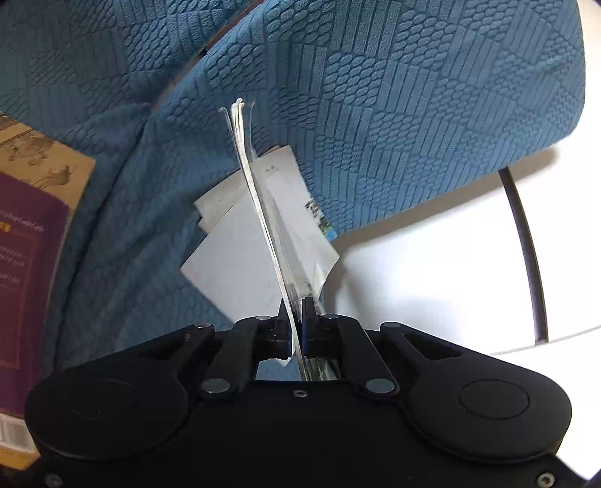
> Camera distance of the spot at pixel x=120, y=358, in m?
0.063 meters from the camera.
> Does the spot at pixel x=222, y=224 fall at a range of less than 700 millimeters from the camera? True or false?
true
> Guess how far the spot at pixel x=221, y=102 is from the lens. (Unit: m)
Its depth is about 0.265 meters.
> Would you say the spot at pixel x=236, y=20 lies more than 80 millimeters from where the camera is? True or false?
true
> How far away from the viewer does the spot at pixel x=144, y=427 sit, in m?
Roughly 0.042 meters from the viewpoint.
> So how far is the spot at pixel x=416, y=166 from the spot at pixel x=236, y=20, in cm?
Approximately 28.3 centimeters.
